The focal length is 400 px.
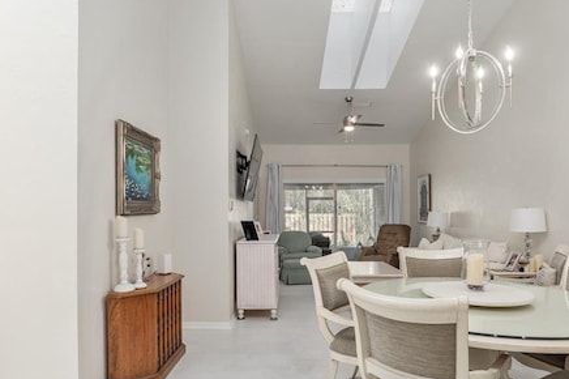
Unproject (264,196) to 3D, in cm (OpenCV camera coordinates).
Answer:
(-44, 17, 866)

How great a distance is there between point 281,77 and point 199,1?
228 centimetres

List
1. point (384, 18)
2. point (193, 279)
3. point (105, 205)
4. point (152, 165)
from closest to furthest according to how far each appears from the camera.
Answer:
point (105, 205), point (152, 165), point (193, 279), point (384, 18)

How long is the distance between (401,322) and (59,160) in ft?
6.62

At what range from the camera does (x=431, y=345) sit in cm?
145

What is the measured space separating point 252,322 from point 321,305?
84.4 inches

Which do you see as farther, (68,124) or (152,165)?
(152,165)

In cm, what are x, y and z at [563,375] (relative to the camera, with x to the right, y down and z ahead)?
(124, 83, 175)

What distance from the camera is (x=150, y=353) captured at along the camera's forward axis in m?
2.70

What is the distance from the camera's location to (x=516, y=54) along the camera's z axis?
4.91 metres

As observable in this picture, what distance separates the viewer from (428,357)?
4.82 ft

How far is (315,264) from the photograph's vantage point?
2509 mm

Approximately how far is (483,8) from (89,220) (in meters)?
5.03

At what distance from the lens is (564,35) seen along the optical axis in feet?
13.3

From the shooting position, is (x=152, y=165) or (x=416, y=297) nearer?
(x=416, y=297)

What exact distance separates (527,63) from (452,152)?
7.03 feet

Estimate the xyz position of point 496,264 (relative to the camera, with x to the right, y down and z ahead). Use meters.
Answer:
(2.44, 0.87, 4.61)

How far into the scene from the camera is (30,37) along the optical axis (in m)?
2.35

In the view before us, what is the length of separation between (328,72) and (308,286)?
347cm

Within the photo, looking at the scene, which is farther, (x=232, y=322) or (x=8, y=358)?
(x=232, y=322)

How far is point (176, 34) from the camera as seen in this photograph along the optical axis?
13.9 ft

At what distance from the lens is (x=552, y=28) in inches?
166

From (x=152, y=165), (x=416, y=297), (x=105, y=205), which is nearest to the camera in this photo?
(x=416, y=297)
